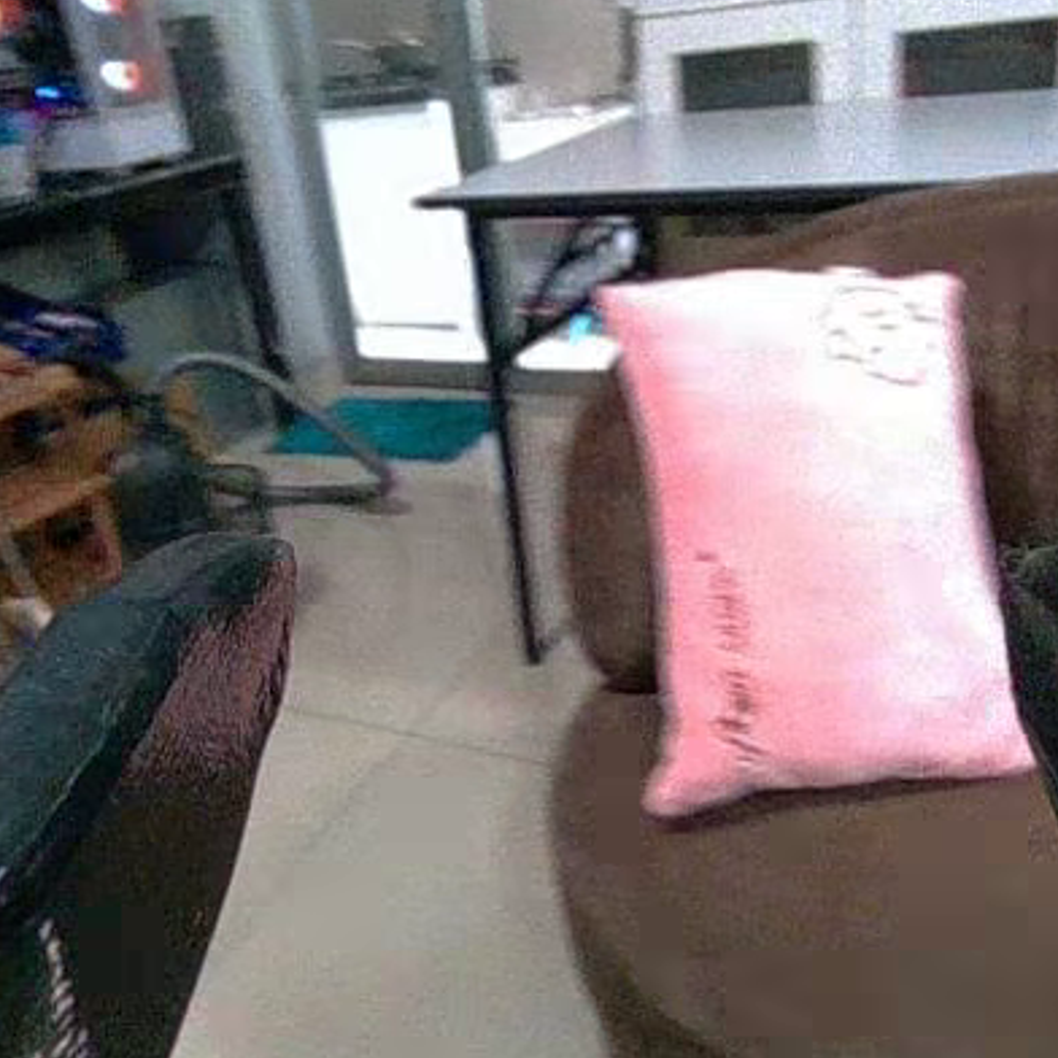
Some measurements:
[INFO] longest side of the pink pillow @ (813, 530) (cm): 37
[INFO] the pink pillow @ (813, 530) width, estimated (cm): 23
